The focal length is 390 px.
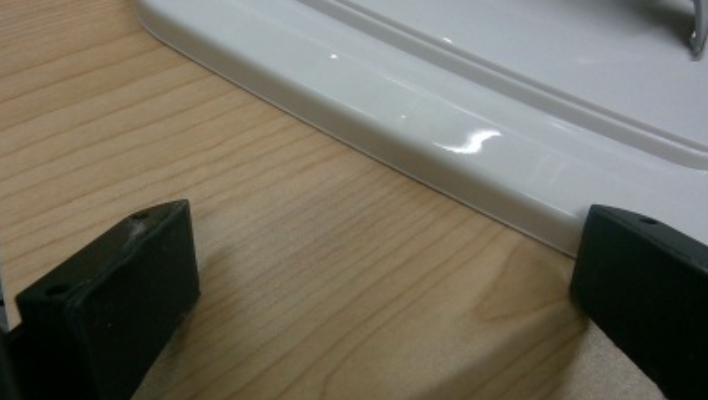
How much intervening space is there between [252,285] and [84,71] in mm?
96

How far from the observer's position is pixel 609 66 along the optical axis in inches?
4.50

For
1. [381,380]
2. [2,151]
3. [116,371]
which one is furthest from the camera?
[2,151]

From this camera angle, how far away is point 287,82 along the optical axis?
0.105m

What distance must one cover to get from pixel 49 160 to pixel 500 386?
13.8 cm

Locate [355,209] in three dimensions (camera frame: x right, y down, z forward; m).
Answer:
(0.000, 0.003, 0.109)

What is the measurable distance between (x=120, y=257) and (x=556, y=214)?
89 millimetres

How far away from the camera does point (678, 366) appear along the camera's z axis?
0.211 ft

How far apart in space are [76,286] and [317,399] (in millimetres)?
56

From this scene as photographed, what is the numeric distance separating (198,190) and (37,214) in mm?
44

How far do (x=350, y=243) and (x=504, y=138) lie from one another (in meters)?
0.047

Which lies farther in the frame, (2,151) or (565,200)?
(2,151)

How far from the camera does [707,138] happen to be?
0.333 ft

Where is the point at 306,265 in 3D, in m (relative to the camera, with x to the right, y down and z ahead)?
(-0.012, 0.017, 0.102)

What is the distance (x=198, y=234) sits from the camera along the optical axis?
0.105 m

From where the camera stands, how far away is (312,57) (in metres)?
0.108

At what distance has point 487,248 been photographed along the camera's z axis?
0.336 ft

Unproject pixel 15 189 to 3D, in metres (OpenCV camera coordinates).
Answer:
(-0.097, -0.003, 0.110)

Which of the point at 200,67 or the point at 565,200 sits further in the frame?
the point at 200,67

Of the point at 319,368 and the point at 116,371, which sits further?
the point at 319,368

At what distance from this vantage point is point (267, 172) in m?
0.114

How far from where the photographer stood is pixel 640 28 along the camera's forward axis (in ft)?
0.415

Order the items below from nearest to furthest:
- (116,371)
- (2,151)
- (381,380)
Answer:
(116,371) → (381,380) → (2,151)
